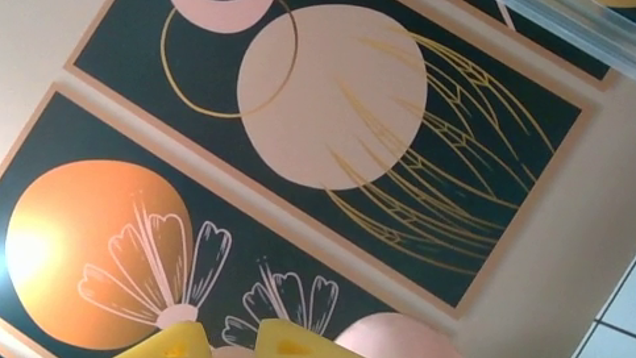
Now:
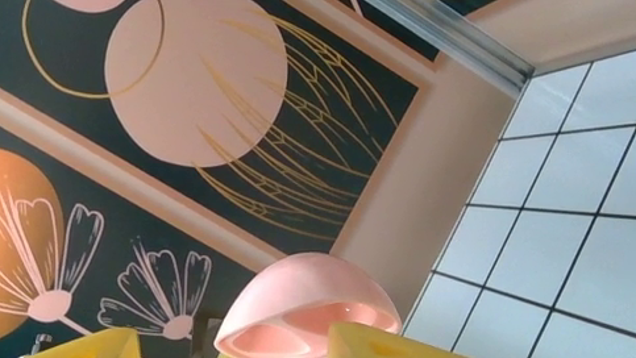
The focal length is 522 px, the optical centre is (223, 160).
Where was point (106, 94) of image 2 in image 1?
[237, 113]
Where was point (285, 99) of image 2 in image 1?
[423, 121]
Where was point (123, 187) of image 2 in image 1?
[251, 207]
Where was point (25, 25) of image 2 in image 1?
[163, 47]
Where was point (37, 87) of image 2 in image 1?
[173, 106]
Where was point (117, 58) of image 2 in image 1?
[250, 78]
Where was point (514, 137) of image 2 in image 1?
out of view
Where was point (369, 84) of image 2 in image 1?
[521, 106]
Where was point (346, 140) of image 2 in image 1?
[493, 166]
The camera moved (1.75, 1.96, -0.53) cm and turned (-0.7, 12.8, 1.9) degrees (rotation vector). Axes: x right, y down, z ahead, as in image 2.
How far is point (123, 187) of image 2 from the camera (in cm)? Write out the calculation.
In image 1: (251, 207)
Lens distortion: small
With the camera's turn undone = (251, 207) rotated by (0.7, -12.8, -1.9) degrees = (135, 202)
Shift in y = 202 − 187 = 15 px
Pixels from centre = 202 − 160 = 42 px
Depth = (focal length × move down − pixels from centre × move ahead) / shift = (522 × 1.96 − 42 × (-0.53)) / 15 = (1023.12 − (-22.26)) / 15 = 1045.38 / 15 = 69.7 cm
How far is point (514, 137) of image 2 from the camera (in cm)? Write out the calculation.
In image 1: out of view, so can't triangulate
Depth by eye ≈ 67.5 cm
